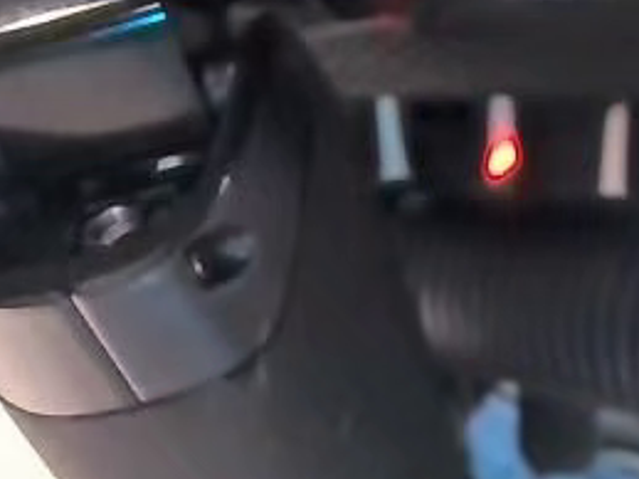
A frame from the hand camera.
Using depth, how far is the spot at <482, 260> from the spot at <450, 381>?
about 14 millimeters
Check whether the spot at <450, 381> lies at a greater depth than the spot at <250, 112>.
yes
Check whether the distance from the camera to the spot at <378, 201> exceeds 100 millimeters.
no
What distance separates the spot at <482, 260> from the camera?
about 80 millimeters
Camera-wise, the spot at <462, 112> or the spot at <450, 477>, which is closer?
the spot at <450, 477>
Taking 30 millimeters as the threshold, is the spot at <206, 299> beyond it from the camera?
yes
